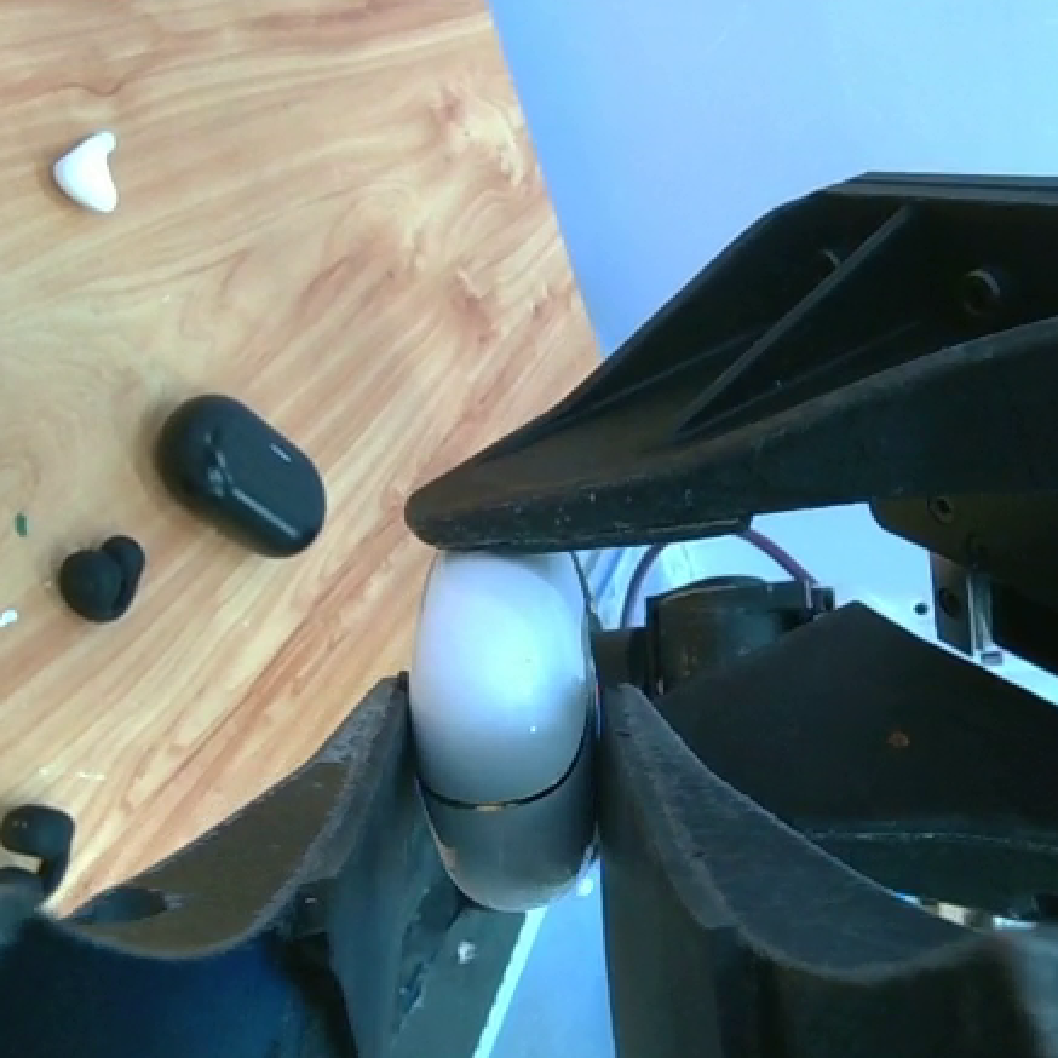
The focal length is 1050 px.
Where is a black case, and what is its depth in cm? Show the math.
Pixel: (240, 473)
Endpoints: (167, 419), (318, 532)
Span in the image = √((318 − 167)² + (532 − 419)²) = 189 px
True span ≈ 6.1 cm
Depth = focal length × true span / span in the image = 1050 × 6.1 / 189 = 33.9 cm
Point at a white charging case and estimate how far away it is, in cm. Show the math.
Pixel: (507, 691)
Endpoints: (503, 555), (503, 911)
Span in the image = 911 − 555 = 356 px
True span ≈ 4.5 cm
Depth = focal length × true span / span in the image = 1050 × 4.5 / 356 = 13.3 cm
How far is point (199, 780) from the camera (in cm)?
31.8
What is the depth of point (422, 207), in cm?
49.5
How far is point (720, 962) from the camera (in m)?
0.062
